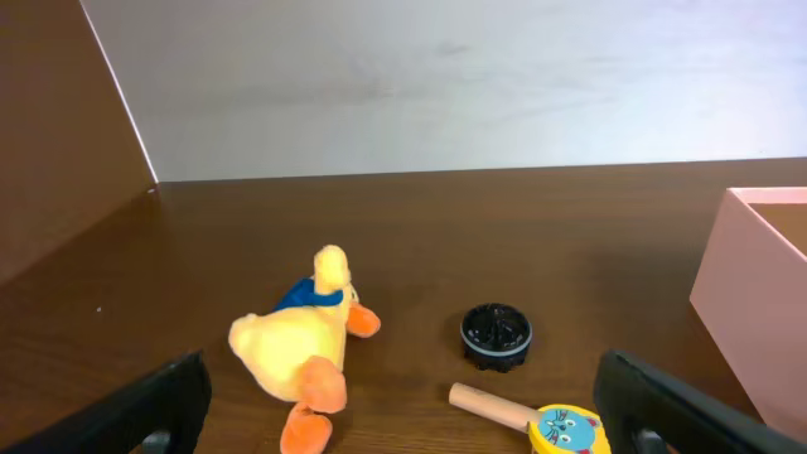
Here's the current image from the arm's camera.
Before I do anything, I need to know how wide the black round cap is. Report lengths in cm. About 5.0 cm
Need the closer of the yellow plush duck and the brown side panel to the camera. The yellow plush duck
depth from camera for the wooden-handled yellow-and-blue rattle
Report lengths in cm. About 24.5 cm
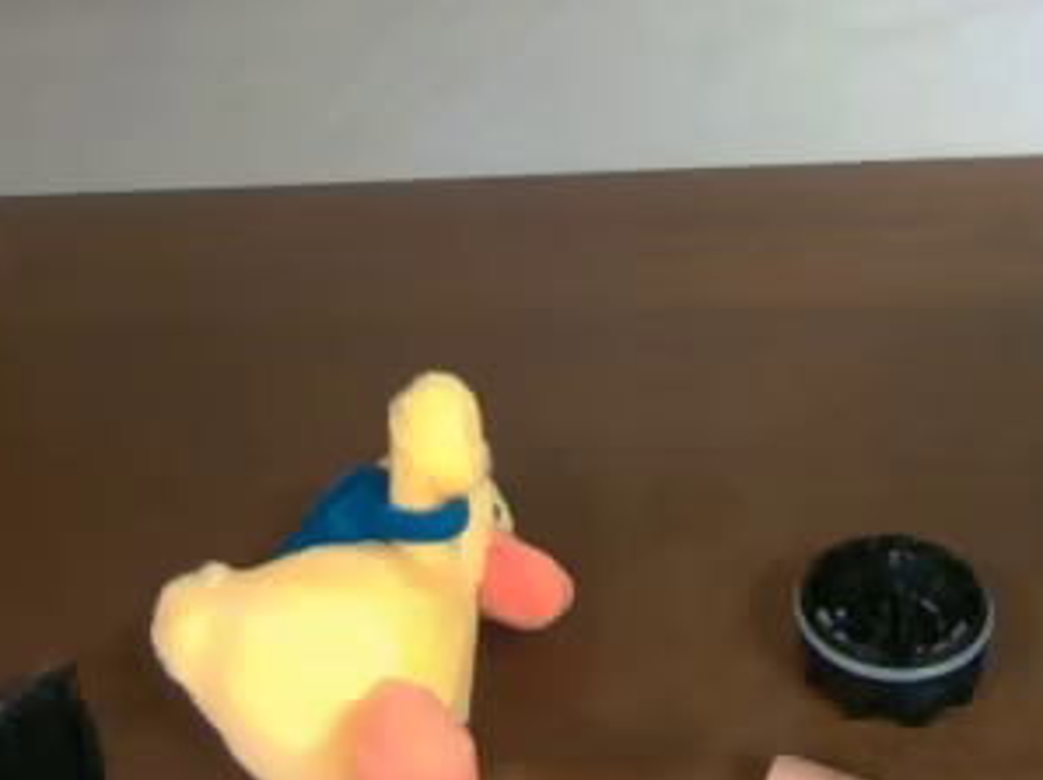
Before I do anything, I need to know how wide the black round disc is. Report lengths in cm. About 5.0 cm
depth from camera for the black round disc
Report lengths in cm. About 30.3 cm
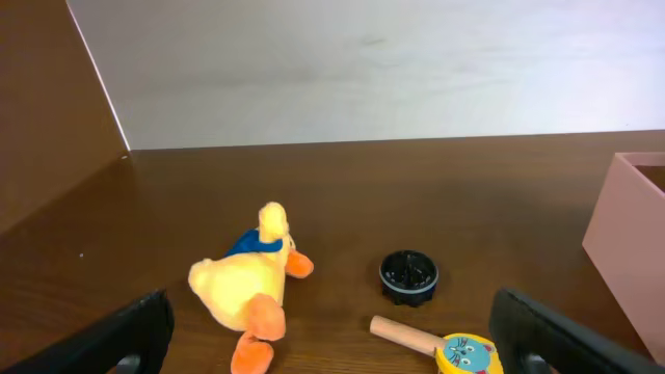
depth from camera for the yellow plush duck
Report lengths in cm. About 26.8 cm
